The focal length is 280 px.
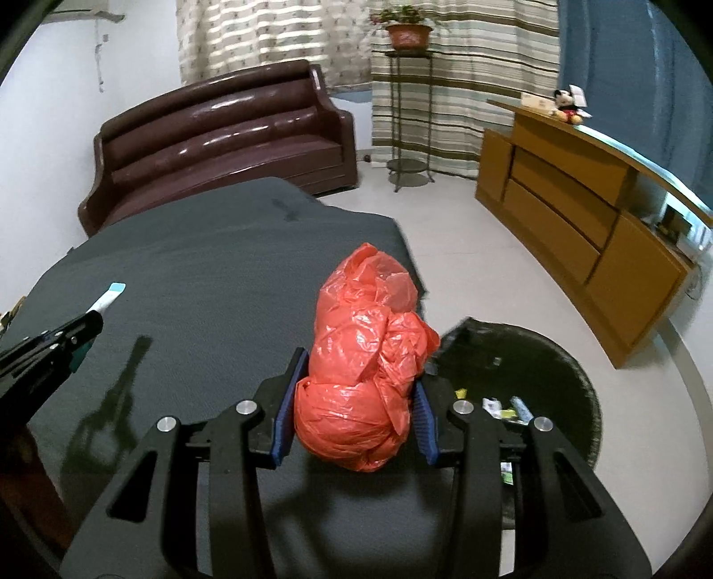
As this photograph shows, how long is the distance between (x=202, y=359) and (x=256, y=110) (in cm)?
202.7

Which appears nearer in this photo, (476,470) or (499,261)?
(476,470)

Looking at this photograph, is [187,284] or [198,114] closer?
[187,284]

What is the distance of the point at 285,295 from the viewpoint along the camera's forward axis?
0.736 feet

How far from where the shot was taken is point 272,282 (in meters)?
0.238

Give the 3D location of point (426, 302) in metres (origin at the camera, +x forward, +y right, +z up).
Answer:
(0.999, 0.257, -0.052)

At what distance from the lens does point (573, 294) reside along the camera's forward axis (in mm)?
890

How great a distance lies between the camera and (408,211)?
4.908 feet

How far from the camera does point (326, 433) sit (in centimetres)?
7.3

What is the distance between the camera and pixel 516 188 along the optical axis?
44.81 inches

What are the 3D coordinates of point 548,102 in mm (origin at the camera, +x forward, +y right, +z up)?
(825, 903, 878)

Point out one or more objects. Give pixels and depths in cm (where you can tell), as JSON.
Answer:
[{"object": "crumpled red plastic bag", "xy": [363, 360], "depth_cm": 8.5}, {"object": "blue-and-white sachet", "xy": [107, 299]}, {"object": "dark grey desk", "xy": [214, 267], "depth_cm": 25.9}, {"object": "black bin", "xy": [562, 370], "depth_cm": 26.2}]

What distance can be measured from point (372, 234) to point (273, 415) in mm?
234

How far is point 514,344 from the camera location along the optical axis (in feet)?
0.972

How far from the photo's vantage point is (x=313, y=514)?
0.337 ft

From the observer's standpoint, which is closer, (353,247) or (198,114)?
(353,247)

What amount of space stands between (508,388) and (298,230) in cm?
33.3

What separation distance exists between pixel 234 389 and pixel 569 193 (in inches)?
47.30
